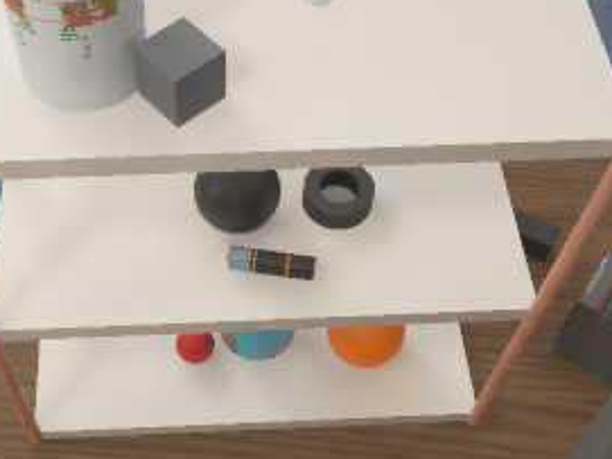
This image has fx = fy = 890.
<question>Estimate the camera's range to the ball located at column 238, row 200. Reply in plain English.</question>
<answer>It's 65.1 cm away.</answer>
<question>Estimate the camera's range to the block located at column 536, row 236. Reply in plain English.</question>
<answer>It's 94.0 cm away.</answer>
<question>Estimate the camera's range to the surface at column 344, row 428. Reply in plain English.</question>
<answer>It's 82.9 cm away.</answer>
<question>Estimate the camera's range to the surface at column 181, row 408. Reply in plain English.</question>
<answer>It's 81.0 cm away.</answer>
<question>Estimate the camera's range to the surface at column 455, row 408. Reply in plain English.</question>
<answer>It's 83.4 cm away.</answer>
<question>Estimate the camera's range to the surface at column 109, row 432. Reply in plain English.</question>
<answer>It's 79.9 cm away.</answer>
